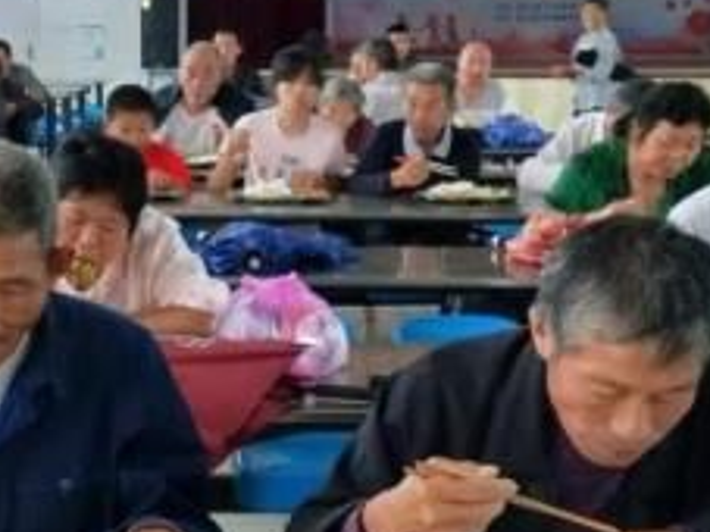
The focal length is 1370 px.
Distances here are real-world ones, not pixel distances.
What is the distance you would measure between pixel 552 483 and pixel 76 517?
1.79ft

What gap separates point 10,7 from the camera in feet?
45.9

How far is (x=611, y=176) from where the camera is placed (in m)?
4.04

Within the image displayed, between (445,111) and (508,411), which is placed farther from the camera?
(445,111)

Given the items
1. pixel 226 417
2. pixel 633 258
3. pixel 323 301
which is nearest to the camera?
pixel 633 258

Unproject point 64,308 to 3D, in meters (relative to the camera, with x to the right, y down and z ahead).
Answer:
(-0.34, 0.05, 1.57)

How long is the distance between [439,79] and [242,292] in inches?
107

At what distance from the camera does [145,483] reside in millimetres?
1543

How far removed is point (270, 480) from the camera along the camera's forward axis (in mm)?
2428

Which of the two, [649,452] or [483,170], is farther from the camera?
[483,170]

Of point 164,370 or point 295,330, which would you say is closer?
point 164,370

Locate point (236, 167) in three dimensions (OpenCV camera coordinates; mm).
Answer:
(-458, -378, 5221)

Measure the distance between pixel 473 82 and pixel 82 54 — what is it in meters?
7.47

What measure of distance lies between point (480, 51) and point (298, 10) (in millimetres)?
7271

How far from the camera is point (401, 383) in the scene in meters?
1.62

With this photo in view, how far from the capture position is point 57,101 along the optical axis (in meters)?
12.0

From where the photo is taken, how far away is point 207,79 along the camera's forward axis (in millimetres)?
6558

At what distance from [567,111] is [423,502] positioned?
12.5 m

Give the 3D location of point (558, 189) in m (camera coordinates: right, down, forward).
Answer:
(0.59, -0.23, 4.13)

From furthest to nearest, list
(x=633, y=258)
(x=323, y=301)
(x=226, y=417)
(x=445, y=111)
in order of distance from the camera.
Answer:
(x=445, y=111) → (x=323, y=301) → (x=226, y=417) → (x=633, y=258)

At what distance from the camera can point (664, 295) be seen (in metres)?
1.42

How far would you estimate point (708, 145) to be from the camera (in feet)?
13.1

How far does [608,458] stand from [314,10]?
13390mm
